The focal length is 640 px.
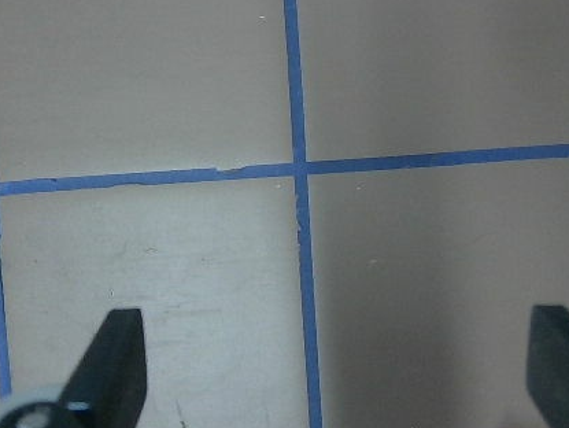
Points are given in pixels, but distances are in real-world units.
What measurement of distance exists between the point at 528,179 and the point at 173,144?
266 mm

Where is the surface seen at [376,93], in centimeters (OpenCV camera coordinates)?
(6.8, -8.9, 47.1)

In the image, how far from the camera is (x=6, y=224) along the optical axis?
0.49m

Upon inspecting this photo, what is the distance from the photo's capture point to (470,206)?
47.9 centimetres

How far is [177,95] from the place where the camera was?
18.73 inches

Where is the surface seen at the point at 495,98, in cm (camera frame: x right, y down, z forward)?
(15.6, -8.6, 46.9)

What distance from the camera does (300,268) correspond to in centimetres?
48.8

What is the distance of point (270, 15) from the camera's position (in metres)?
0.47

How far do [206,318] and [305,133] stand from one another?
159 millimetres

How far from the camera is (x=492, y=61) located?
1.529 feet

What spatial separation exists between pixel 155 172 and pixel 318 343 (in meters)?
0.18

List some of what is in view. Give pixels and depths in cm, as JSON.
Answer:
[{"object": "table", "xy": [339, 388], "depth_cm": 49.7}]

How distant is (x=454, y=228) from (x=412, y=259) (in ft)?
0.13

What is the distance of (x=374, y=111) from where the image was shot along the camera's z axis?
18.62 inches

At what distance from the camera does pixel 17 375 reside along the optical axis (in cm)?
50.3
